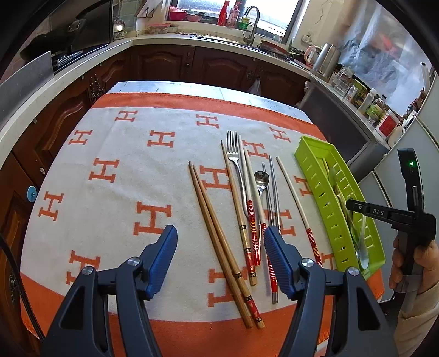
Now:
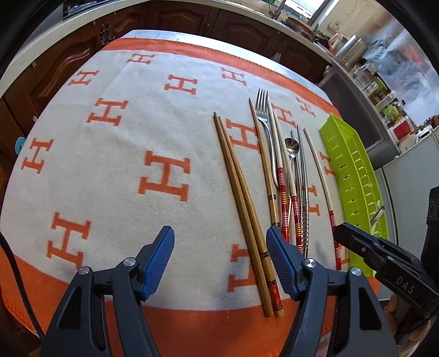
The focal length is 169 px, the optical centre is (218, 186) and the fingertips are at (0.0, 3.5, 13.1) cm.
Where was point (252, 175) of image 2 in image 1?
[224, 211]
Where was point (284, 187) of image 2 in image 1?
[254, 217]
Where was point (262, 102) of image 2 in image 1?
[232, 143]
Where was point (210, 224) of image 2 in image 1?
[189, 254]
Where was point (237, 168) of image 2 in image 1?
[209, 208]
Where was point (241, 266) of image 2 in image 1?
[218, 286]
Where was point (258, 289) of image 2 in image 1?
[236, 304]
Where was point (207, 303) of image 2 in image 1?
[191, 315]
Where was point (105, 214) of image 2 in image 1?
[110, 251]
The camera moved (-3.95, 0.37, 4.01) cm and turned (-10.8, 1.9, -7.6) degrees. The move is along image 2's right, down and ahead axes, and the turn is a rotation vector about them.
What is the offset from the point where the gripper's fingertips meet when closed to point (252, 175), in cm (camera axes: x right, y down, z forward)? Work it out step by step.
Same point in image 1: (224, 211)
Lens distortion: small
Corrected for the turn = (224, 211) rotated by (10.8, -1.9, 7.6) degrees = (217, 179)
Disparity in x = 217 - 252 = -35 px
Pixels from centre = 217 - 218 = -1 px
Depth = (focal length · move right - pixels from centre · move ahead) / disparity = (169 · (-3.95) - (-1) · 4.01) / (-35) = (-667.55 - (-4.01)) / (-35) = -663.54 / (-35) = 19.0 cm
Right of the camera = (x - centre x) · depth / focal length = (252 - 218) · 19.0 / 169 = 3.8 cm
Down from the camera = (y - centre y) · depth / focal length = (175 - 186) · 19.0 / 169 = -1.2 cm
Offset = (right, down, depth) - fingertips = (3.8, -1.2, 19.0) - (0.0, 3.5, 13.1) = (3.8, -4.7, 5.9) cm
Between the fingers? no
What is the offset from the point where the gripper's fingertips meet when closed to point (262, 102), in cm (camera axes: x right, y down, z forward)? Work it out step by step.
Same point in image 1: (232, 143)
Lens distortion: too large to triangulate
Depth ≈ 25.0 cm
Right of the camera ≈ 7.3 cm
Down from the camera ≈ -14.0 cm
Offset = (right, down, depth) - fingertips = (7.3, -14.0, 25.0) - (0.0, 3.5, 13.1) = (7.3, -17.5, 11.9) cm
Between the fingers? no
